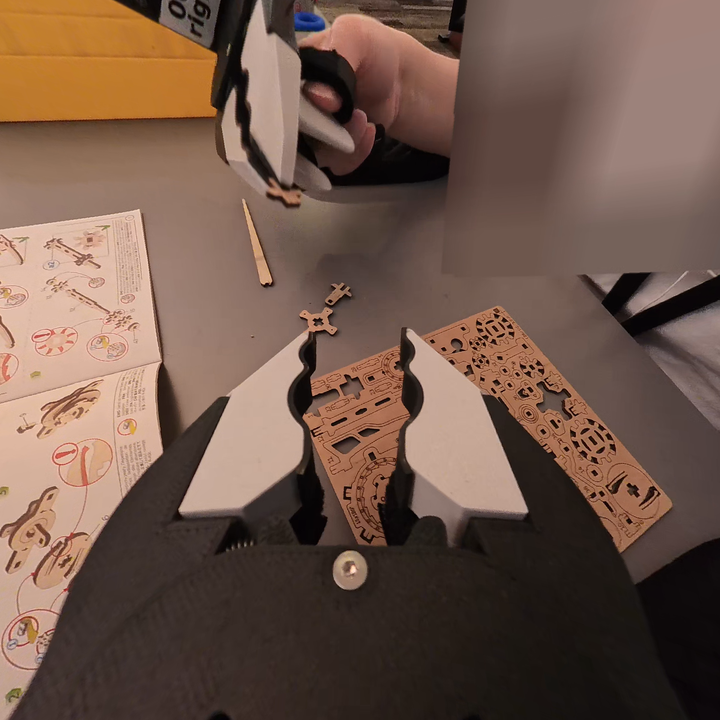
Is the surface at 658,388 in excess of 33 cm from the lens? No
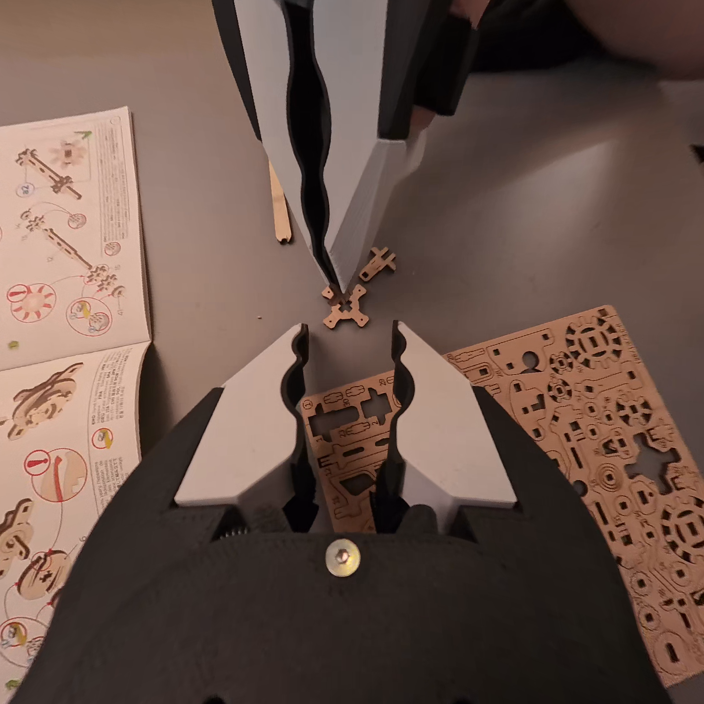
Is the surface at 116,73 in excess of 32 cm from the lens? No
